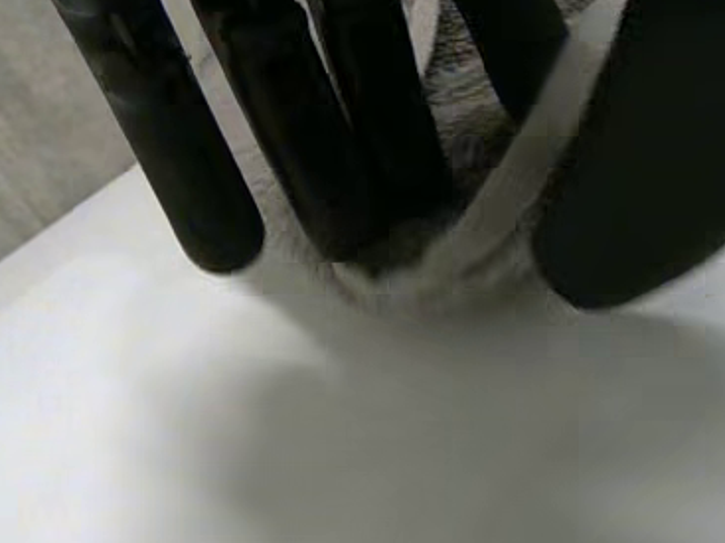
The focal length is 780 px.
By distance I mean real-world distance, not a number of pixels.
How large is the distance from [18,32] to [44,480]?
0.35 meters

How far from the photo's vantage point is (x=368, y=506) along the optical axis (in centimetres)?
21.4

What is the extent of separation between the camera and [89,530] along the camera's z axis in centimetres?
25.3

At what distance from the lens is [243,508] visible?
232 mm

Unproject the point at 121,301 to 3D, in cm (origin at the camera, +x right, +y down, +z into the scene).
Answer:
(-11.4, 1.4, 38.6)

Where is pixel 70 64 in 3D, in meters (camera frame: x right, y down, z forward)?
(-0.197, -0.141, 0.551)

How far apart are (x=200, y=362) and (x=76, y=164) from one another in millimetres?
300

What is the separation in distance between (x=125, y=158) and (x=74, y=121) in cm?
4.2

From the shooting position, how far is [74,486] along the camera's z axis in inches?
10.85

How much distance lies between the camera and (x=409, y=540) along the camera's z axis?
0.20 metres

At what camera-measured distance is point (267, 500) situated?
0.23 metres

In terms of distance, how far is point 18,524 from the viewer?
27.3 centimetres

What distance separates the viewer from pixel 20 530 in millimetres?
270

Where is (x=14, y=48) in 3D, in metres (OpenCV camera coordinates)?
(-0.224, -0.145, 0.530)

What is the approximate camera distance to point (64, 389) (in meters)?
0.34

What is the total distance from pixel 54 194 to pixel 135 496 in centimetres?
34.3
